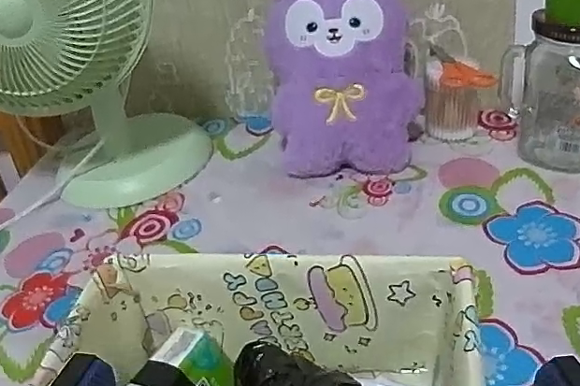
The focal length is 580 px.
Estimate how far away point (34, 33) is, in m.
0.388
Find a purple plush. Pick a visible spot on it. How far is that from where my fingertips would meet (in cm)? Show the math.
Where the fingertips would meet: pixel (328, 364), depth ≈ 12.9 cm
Purple plush: pixel (335, 31), depth ≈ 50.3 cm
Ahead = object depth − fingertip depth = 50.3 − 12.9 = 37.4 cm
Right of the fingertips ≈ 1.0 cm
Down from the fingertips ≈ -19.3 cm
Straight-line distance = √(ahead² + right² + down²) = √(37.4² + 1.0² + (-19.3)²) = 42.1 cm
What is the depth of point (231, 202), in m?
0.515
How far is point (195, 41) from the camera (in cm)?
61.9
